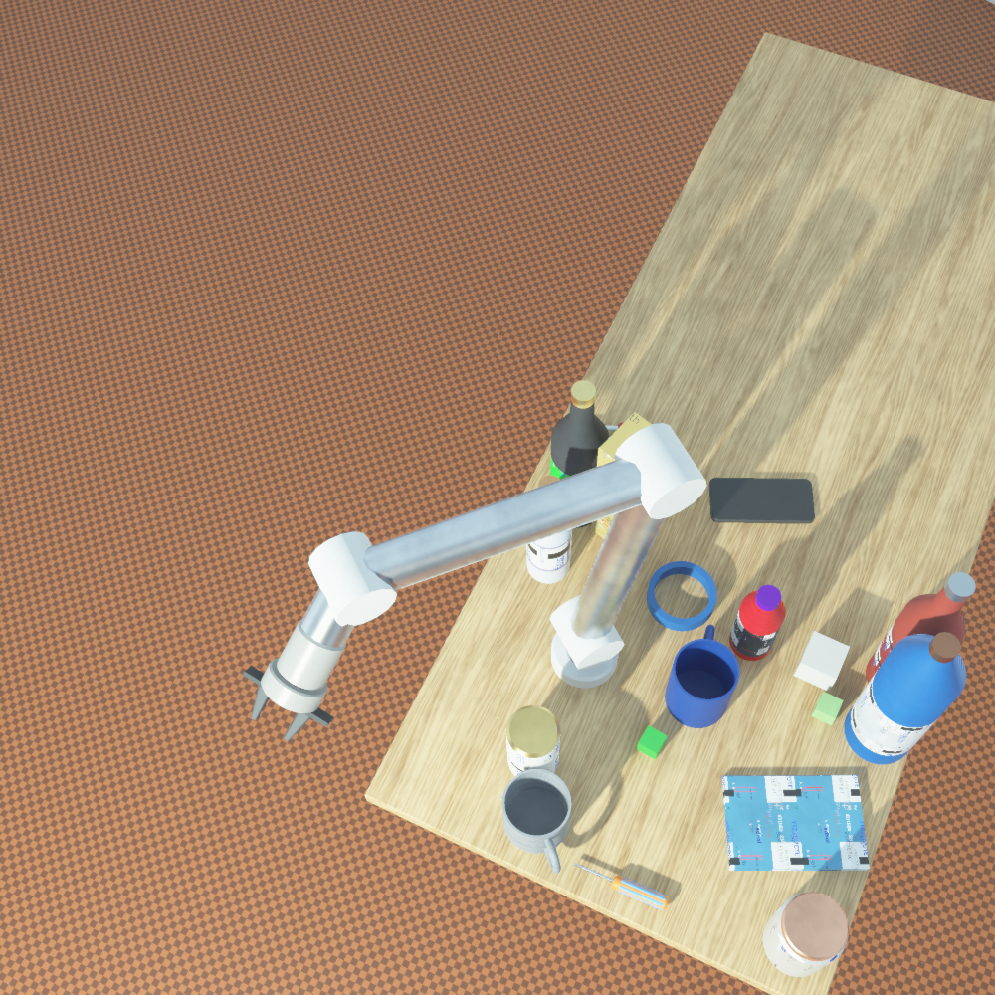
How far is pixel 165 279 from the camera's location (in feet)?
10.429

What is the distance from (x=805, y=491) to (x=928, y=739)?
1.013 metres

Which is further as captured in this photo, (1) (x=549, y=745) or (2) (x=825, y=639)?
(2) (x=825, y=639)

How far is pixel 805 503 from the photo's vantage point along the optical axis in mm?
1819

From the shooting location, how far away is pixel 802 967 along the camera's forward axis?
1.467 meters

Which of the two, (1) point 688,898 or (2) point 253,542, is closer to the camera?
(1) point 688,898

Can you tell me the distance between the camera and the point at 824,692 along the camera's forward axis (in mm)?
1670

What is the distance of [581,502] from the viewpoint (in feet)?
4.309

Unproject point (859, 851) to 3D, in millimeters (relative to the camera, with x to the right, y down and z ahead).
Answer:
(447, 438, 1592)

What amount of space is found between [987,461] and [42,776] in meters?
1.895

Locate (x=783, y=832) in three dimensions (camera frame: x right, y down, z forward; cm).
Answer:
(35.7, 41.8, 160.4)

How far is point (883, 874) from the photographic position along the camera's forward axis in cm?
247.6

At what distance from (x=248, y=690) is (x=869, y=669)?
1421 millimetres

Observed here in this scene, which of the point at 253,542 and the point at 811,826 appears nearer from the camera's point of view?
the point at 811,826

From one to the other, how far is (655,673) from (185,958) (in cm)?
125.0

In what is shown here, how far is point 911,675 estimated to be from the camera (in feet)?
4.713

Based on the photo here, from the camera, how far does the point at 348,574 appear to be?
131.7cm
